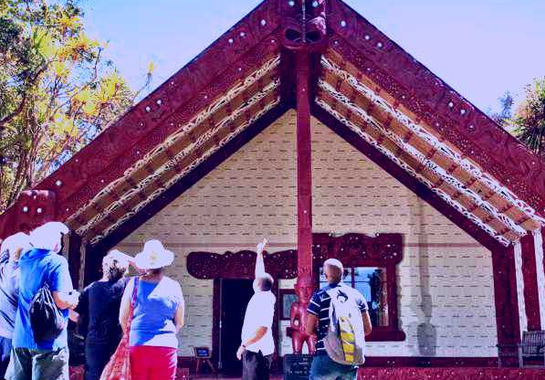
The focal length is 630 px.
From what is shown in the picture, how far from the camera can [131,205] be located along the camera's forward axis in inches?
596

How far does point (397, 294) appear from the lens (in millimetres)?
15403

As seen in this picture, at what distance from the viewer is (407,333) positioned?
49.8ft

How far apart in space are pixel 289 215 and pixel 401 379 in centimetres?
666

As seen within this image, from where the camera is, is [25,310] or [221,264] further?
[221,264]

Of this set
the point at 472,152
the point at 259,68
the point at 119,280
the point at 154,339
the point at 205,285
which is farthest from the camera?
the point at 205,285

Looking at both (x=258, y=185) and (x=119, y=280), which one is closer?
(x=119, y=280)

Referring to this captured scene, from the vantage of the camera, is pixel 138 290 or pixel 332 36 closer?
pixel 138 290

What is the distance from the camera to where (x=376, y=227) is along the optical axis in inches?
623

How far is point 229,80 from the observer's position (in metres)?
11.2

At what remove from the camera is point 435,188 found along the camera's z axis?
15648mm

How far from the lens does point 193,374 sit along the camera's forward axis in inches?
535

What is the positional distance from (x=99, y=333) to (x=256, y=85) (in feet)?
29.7

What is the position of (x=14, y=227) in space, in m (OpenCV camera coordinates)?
(-4.20, 0.61, 10.18)

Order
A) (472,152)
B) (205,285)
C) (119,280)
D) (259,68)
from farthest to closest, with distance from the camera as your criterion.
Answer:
(205,285) → (259,68) → (472,152) → (119,280)

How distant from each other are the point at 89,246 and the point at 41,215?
476 centimetres

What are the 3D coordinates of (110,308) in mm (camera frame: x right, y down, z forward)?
(-1392, 1012, 5370)

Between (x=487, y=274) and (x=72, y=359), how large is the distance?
390 inches

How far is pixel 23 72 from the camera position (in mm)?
15937

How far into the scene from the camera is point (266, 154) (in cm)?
1625

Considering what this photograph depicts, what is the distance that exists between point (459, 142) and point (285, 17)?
12.1 ft

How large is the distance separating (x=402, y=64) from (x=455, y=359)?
7681 millimetres

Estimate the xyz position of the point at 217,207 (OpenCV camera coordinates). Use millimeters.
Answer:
(-1399, 453, 15995)
